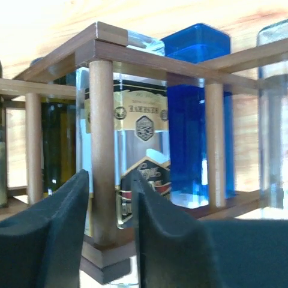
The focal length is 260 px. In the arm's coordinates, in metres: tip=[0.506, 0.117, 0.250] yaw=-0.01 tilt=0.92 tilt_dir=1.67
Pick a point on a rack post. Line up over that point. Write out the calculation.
Rack post: at (102, 120)
Going straight down, the gripper lands at: (109, 176)
Error right in the picture ~ -0.001 m
Error up in the picture ~ 0.030 m
Picture right, in the arm's axes = (cos(yaw), sin(yaw)) = (cos(-0.01), sin(-0.01)) = (1.000, -0.010)
Picture up, in the arm's axes = (-sin(yaw), cos(yaw)) = (0.010, 1.000)
Move = error right * picture right + error up * picture up = -0.001 * (1.000, -0.010) + 0.030 * (0.010, 1.000) = (-0.001, 0.030) m
Goal = tip + move = (0.506, 0.117) + (-0.001, 0.030) = (0.505, 0.147) m
Length of the move = sqrt((-0.001)**2 + 0.030**2) = 0.030 m
Lined up already (within 0.02 m)? 0.030 >= 0.02, so no
